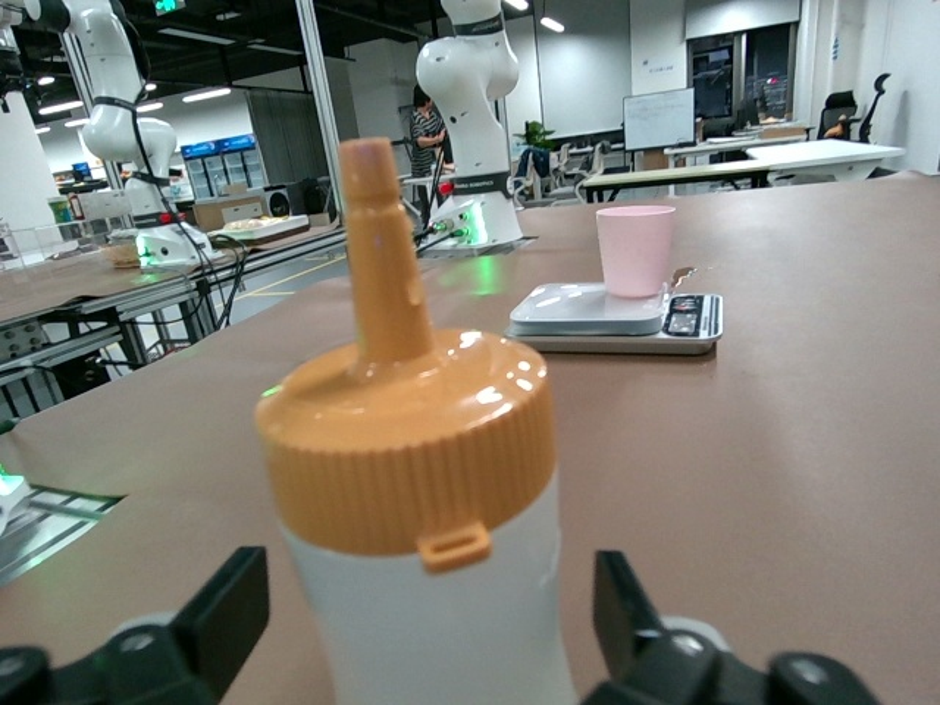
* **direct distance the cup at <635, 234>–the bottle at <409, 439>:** 0.502 m
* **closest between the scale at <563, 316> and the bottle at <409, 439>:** The bottle
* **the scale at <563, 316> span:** 0.197 m
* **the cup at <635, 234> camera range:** 0.538 m
